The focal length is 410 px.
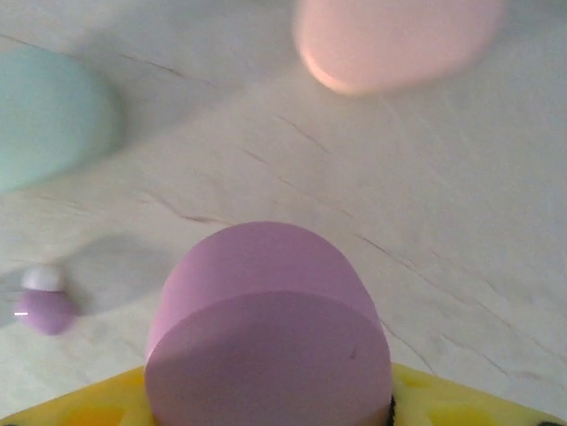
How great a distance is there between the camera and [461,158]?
0.488 ft

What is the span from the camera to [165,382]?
0.194 ft

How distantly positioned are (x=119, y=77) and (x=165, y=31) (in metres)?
0.024

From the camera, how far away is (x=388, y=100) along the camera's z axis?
148mm

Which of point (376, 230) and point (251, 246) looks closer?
point (251, 246)

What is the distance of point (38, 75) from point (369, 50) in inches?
4.01

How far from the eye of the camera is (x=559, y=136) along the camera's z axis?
14.7 cm

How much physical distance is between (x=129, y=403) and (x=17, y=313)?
12.6 centimetres

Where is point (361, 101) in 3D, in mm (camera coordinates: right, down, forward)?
(28, -40, 148)

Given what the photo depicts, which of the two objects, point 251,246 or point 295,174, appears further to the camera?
point 295,174

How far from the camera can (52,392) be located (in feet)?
0.543

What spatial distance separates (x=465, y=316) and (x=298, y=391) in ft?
0.381

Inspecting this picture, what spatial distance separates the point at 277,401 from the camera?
0.199ft

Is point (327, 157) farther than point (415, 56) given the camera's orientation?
Yes

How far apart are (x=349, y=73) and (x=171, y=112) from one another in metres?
0.067

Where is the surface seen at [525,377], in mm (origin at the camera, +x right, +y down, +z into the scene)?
(93, 64, 157)

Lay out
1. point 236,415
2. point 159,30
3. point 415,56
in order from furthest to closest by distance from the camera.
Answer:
point 159,30
point 415,56
point 236,415

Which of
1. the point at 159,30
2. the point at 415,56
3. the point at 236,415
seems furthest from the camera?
the point at 159,30

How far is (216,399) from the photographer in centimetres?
6.0

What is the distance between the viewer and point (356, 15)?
121mm

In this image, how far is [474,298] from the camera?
154 millimetres

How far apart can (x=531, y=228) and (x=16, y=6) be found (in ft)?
0.675

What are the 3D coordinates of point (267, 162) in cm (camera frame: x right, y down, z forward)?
(-0.6, -1.8, 15.2)
